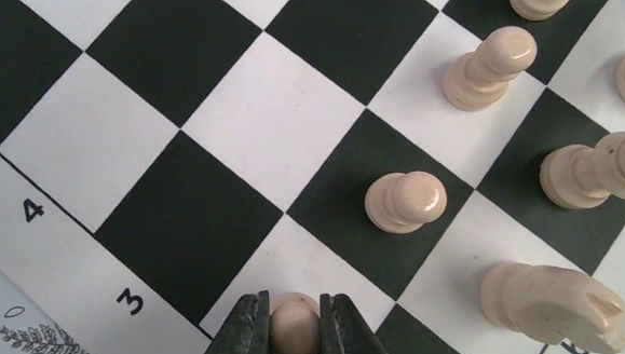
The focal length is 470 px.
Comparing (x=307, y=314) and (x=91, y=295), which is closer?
(x=307, y=314)

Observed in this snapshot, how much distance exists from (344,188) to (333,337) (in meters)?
0.059

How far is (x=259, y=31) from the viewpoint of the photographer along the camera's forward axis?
13.3 cm

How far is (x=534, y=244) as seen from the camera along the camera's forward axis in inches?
5.08

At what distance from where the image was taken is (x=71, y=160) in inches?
4.92

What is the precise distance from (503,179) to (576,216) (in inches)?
0.85

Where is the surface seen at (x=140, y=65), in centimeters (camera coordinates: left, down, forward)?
(4.9, -3.2, 13.0)

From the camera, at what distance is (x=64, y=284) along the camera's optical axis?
0.395 feet

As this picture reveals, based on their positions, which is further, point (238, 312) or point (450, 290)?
point (450, 290)

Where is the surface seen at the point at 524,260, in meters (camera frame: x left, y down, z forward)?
(-0.056, 0.022, 0.128)

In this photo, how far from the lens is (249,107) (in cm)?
13.0

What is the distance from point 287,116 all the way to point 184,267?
49 millimetres

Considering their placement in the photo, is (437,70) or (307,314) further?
(437,70)

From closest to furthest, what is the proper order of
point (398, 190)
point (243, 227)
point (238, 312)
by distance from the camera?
point (238, 312) < point (398, 190) < point (243, 227)

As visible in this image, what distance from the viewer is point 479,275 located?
127mm

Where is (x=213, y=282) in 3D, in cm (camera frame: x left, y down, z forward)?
(2.6, 2.7, 12.3)

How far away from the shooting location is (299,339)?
0.094 meters

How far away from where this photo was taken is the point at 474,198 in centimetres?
13.0

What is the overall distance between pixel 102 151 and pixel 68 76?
0.025m

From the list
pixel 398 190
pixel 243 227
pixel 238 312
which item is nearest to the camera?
pixel 238 312

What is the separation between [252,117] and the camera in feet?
0.425

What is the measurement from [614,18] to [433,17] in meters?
0.054

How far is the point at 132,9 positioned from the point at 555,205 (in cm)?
13.2
